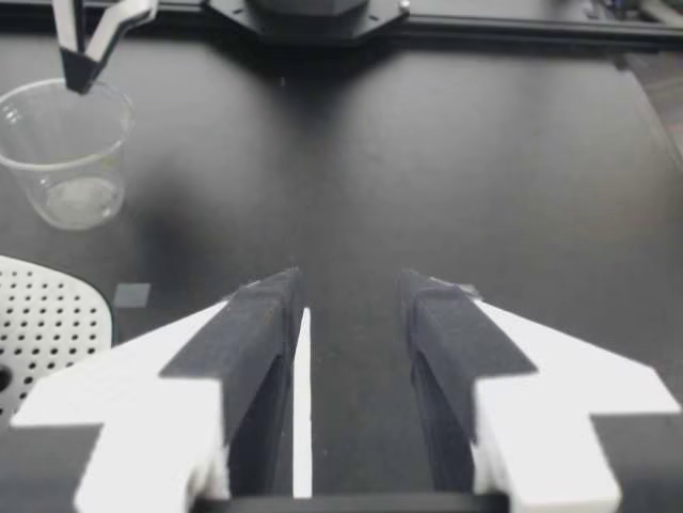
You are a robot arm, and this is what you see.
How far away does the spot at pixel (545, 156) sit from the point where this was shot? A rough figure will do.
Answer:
Maybe 55cm.
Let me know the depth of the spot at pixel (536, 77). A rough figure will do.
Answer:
It's roughly 63cm from the lens.
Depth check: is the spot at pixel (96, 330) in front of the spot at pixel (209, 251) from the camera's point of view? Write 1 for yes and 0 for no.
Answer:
1
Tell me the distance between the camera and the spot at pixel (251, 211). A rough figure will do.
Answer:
The spot at pixel (251, 211) sits about 48cm away.
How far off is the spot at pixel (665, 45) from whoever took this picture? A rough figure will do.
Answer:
It's roughly 69cm from the lens.
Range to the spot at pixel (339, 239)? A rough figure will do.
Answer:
The camera is 47cm from the spot at pixel (339, 239).
